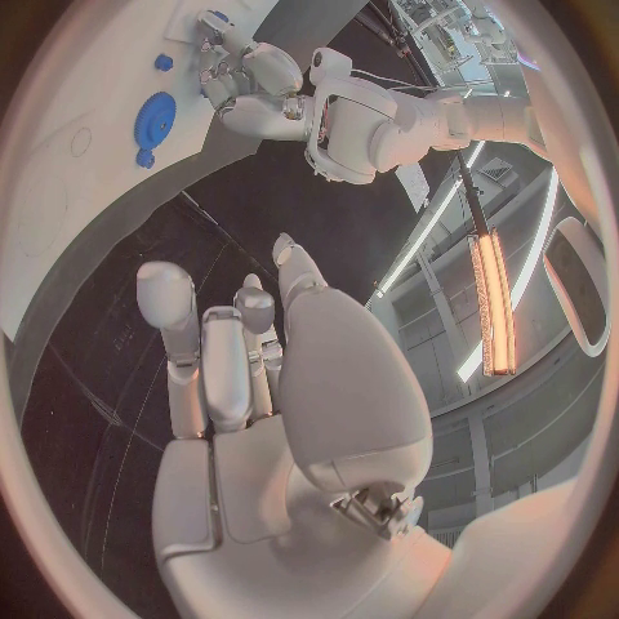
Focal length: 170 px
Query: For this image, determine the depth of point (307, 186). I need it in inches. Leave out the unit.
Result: 34.0
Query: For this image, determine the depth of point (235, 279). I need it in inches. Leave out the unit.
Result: 34.1
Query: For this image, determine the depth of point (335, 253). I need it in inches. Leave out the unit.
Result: 41.8
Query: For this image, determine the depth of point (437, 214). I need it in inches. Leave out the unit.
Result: 73.8
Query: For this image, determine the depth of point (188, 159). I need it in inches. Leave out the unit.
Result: 9.7
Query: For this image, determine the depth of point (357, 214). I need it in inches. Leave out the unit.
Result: 38.6
